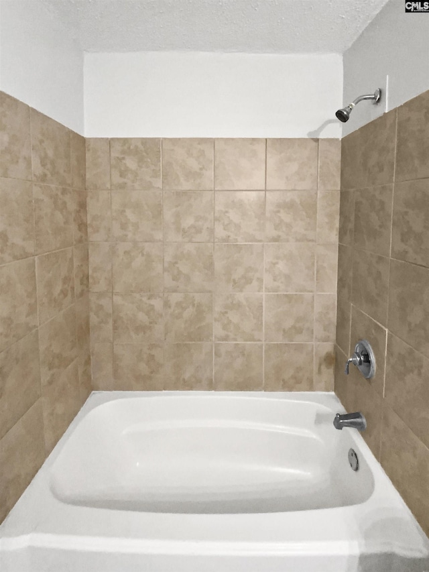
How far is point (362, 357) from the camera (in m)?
1.574
